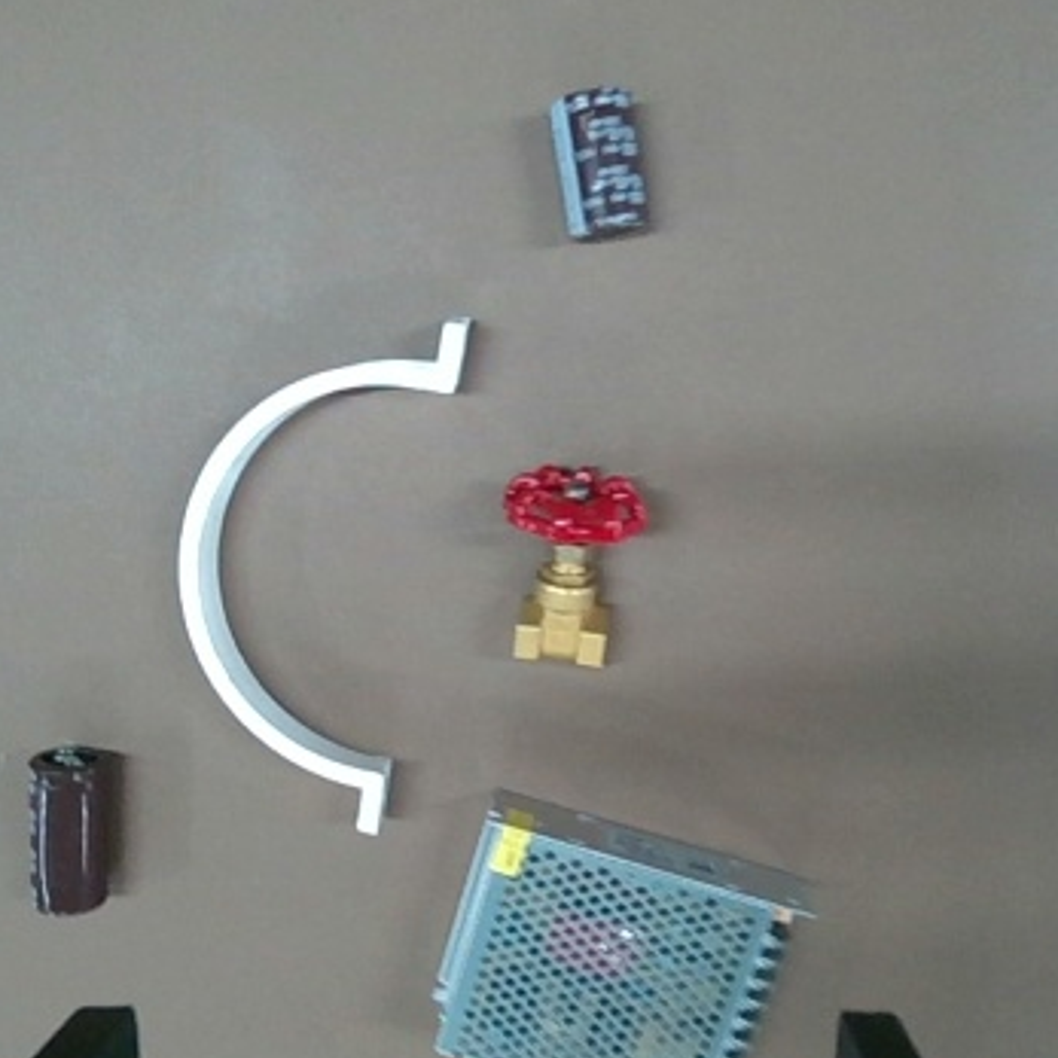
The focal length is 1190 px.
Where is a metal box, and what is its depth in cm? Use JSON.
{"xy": [614, 961], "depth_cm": 45.9}
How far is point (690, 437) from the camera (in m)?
0.452
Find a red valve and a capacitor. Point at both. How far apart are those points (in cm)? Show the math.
Red valve: pixel (571, 553), depth ≈ 43.5 cm
Capacitor: pixel (74, 830), depth ≈ 46.5 cm
Difference across the image ≈ 22.3 cm
Depth difference = 46.5 − 43.5 = 3.0 cm
Total distance = √(difference across the image² + depth difference²) = √(22.3² + 3.0²) = 22.5 cm
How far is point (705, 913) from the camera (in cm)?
45.4
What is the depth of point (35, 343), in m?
0.450
